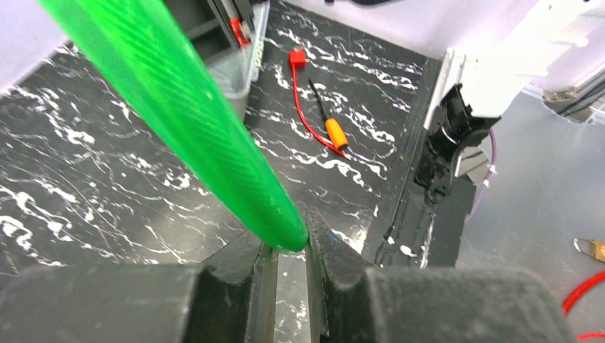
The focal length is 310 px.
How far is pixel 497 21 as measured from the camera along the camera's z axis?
654mm

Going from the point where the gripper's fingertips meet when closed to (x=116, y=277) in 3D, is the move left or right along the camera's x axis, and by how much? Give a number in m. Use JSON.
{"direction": "left", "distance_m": 0.017}

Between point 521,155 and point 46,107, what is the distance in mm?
927

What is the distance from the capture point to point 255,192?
0.070m

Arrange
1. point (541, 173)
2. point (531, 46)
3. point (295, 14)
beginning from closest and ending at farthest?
point (531, 46)
point (541, 173)
point (295, 14)

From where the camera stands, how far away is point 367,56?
2.323 ft

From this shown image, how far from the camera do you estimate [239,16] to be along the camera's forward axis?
8.90 inches

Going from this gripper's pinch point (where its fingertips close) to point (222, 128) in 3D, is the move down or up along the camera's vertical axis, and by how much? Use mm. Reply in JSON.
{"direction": "up", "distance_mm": 26}

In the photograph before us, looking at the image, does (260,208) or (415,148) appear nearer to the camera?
(260,208)

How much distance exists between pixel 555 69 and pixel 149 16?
0.883 m

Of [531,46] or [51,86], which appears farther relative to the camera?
[51,86]

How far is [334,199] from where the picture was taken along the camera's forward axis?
1.771 feet

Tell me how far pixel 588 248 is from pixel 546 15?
0.445m

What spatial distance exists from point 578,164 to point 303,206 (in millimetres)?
591

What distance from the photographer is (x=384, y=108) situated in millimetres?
645

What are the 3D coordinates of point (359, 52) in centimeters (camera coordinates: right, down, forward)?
(14.6, -28.1, 71.0)

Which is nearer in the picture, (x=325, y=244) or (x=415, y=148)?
(x=325, y=244)

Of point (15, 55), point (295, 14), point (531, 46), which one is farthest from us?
point (295, 14)

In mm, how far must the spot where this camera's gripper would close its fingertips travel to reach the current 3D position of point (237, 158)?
90

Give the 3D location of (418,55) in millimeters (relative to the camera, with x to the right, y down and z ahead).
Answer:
(289, -283, 729)

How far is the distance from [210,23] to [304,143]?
1.223ft

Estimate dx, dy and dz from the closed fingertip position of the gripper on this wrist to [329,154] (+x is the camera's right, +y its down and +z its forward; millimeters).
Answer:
(63, -55, 429)

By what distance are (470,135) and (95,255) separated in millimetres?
608

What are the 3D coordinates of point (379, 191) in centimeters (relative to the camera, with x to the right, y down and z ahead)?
(14.9, 3.1, 55.7)

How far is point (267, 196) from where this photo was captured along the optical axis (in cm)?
7.3

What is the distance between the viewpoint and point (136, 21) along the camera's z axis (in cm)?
4.3

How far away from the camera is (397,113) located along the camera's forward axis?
2.107 feet
